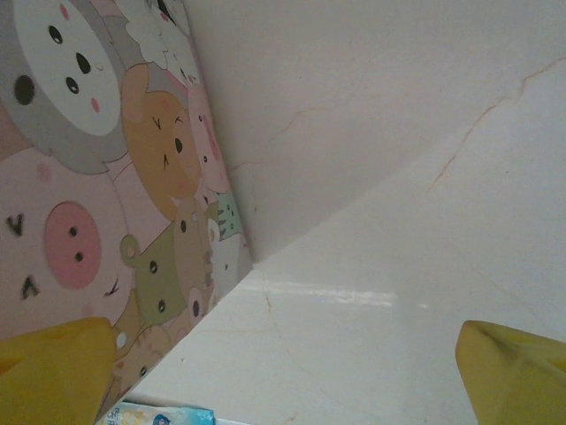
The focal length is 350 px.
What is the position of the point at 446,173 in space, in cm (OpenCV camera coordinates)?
(11.1, -2.6, 23.2)

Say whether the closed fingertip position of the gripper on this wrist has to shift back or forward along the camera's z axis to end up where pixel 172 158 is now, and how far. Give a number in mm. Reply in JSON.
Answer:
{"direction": "forward", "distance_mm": 97}

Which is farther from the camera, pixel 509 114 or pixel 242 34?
pixel 242 34

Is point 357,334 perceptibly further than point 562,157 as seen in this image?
Yes

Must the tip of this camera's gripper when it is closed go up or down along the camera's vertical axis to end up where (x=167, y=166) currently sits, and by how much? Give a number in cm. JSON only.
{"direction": "up", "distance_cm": 5.8}

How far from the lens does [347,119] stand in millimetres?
238

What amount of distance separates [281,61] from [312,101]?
0.04 m

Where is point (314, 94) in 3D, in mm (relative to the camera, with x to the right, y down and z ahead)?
(23, -81, 239)

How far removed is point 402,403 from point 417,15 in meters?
0.28

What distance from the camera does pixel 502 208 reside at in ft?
0.75

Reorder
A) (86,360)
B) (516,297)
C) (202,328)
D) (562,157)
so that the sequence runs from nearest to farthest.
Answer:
(86,360)
(562,157)
(516,297)
(202,328)

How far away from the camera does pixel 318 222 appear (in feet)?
0.84

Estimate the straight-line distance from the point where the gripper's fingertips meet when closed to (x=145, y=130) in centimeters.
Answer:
12.8

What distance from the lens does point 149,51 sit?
0.606 ft

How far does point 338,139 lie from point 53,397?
211 mm

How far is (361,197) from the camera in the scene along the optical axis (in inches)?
9.71

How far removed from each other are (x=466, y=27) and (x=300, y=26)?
0.343 feet

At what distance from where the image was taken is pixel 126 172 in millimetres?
152

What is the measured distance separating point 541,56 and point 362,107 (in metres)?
0.11

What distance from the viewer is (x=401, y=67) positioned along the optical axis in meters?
0.23

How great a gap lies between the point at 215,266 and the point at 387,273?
125 mm

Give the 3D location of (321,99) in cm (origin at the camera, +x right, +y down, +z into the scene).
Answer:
(2.8, -7.8, 23.9)

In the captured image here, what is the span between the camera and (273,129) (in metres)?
0.25

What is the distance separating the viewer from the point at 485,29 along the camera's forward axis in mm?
211

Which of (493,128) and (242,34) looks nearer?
(493,128)

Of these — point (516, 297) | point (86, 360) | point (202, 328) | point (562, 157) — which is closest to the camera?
point (86, 360)

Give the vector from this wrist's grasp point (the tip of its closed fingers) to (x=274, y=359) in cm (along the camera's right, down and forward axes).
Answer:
(-0.7, 8.7, 19.2)
